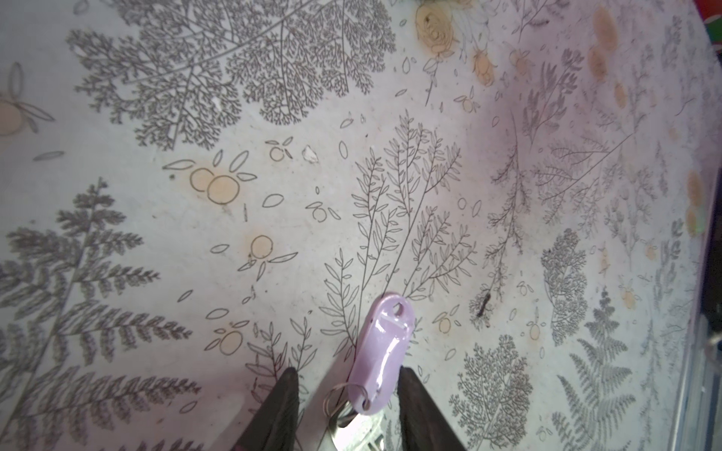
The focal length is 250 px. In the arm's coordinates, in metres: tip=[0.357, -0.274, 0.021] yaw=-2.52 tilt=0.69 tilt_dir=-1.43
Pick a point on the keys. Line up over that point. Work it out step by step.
Keys: pixel (385, 343)
Going straight down, the gripper lands at: (337, 371)
Gap right in the image ≈ 0.021 m
Gap up in the image ≈ 0.010 m
Image right, in the arm's axes = (cos(yaw), sin(yaw)) = (cos(-2.52), sin(-2.52)) = (-0.813, -0.582)
Image up, in the arm's axes = (-sin(yaw), cos(yaw)) = (0.582, -0.813)
Move = gap right · image right + gap up · image up = 0.021 · (-0.813, -0.582) + 0.010 · (0.582, -0.813) = (-0.011, -0.020) m
New position = tip + move = (0.357, -0.274) + (-0.011, -0.020) = (0.346, -0.294) m
Distance to move = √((-0.011)² + (-0.020)²) = 0.023 m
Lined up to begin with (within 0.02 m)? 0.023 ≥ 0.02, so no
